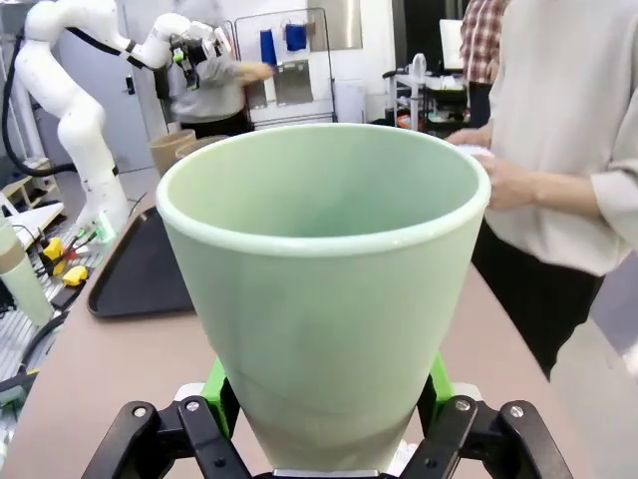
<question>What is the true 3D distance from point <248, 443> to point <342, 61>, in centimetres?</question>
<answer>Around 422.8 cm</answer>
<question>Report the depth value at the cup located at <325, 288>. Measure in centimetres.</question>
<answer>Around 6.2 cm</answer>
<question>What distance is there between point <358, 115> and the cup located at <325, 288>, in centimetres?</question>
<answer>Around 418.9 cm</answer>
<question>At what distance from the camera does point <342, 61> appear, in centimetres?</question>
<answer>Around 377.5 cm</answer>
